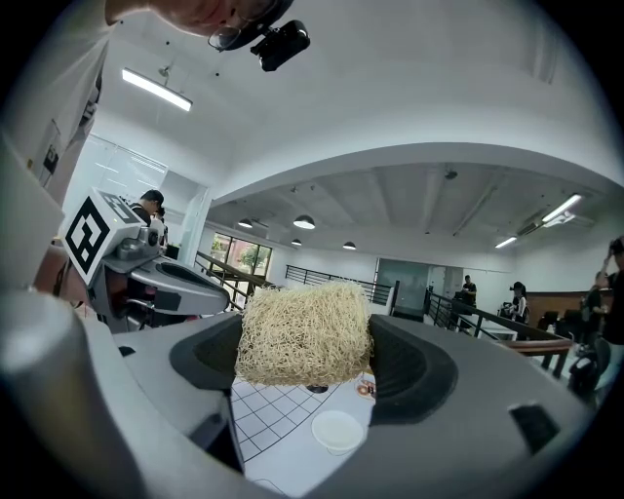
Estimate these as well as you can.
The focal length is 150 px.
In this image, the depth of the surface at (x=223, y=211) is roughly 189.7 inches.
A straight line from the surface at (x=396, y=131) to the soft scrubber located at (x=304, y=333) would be 55.6 inches long.
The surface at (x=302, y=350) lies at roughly 2.5 inches from the camera.
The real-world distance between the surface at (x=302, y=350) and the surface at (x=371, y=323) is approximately 1.6 inches.
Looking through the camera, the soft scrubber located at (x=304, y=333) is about 2.6 inches away.
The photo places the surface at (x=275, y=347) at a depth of 2.5 inches.
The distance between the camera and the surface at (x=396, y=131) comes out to 34.5 inches.
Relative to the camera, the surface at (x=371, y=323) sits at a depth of 2.9 inches.
